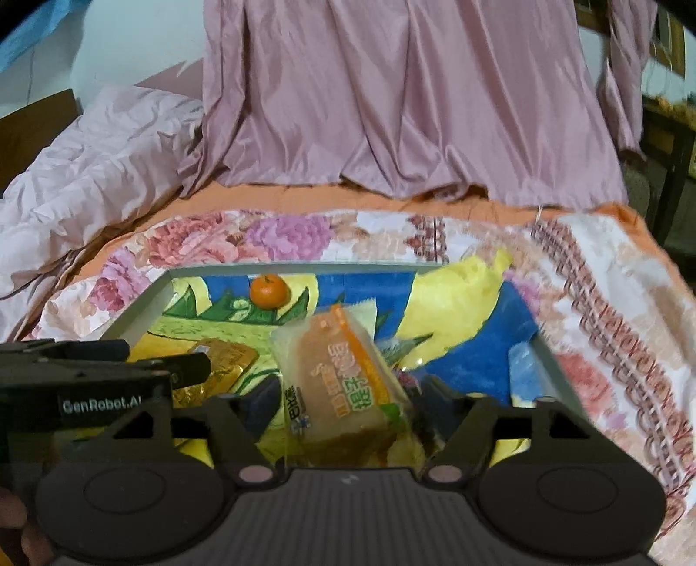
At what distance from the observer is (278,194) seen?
0.645m

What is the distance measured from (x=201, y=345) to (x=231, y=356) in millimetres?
38

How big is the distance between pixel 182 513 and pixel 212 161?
0.870m

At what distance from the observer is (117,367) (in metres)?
0.111

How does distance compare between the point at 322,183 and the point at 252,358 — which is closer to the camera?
the point at 252,358

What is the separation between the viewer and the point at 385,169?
0.619 meters

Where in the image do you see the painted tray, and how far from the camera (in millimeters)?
(144,300), 281 millimeters

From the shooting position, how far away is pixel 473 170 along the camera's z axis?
1.925ft

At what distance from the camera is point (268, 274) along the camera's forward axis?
11.90 inches

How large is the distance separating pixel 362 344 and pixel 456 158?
0.576 m

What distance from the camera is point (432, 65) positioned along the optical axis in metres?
0.557

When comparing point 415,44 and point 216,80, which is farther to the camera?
point 216,80

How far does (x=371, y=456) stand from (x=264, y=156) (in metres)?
0.801

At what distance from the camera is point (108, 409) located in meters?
0.096

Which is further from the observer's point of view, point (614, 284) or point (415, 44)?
point (415, 44)

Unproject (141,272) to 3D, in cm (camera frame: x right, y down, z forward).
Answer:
(-29.9, -4.3, 38.9)

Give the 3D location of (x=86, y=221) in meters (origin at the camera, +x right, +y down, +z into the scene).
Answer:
(-0.538, -0.165, 0.475)

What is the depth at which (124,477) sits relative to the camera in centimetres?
4.5

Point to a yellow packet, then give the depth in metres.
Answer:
(456, 291), 0.293 metres
